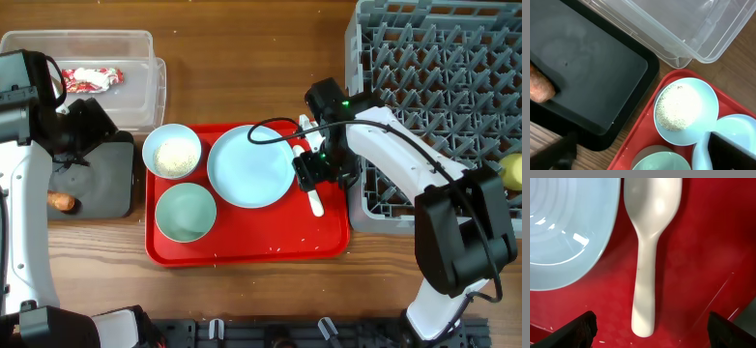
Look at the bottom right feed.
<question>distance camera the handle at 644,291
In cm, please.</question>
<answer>12.2 cm</answer>
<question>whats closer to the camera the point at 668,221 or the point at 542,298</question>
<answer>the point at 668,221</answer>
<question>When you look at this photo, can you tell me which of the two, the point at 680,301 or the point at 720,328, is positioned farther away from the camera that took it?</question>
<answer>the point at 680,301</answer>
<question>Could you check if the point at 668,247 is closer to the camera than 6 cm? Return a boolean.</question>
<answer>false</answer>
